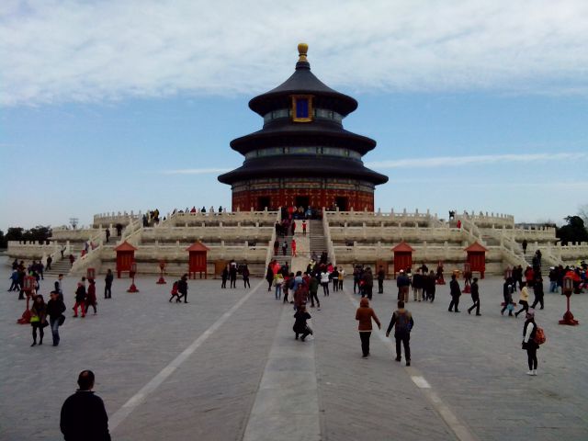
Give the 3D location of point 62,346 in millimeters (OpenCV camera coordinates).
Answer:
(-6071, 3319, 15469)

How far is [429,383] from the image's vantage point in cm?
1151

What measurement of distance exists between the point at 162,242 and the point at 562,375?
33.8 metres

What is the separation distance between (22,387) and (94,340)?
4.76m

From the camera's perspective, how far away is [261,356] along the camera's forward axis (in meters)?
13.5

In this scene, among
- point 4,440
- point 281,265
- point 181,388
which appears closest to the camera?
point 4,440

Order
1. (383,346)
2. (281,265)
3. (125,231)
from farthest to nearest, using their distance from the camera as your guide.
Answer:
(125,231) → (281,265) → (383,346)

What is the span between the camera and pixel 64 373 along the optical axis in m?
12.6

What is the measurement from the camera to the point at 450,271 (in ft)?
126

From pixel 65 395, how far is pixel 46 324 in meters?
5.48

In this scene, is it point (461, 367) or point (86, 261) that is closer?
point (461, 367)

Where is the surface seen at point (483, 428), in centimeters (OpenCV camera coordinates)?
(289, 317, 897)

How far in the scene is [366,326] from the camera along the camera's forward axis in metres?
13.4

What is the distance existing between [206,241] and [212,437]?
110 ft

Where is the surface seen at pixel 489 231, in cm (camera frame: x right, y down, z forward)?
(1500, 81, 4522)

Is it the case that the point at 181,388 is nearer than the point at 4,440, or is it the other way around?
the point at 4,440

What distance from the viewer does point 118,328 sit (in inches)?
715

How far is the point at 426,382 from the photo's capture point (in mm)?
11562

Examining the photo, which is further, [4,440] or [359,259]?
[359,259]

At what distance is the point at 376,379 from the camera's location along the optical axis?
1148 centimetres

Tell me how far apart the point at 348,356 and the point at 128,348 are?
5.71 m

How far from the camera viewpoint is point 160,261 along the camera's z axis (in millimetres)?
38156

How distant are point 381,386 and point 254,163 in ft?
169
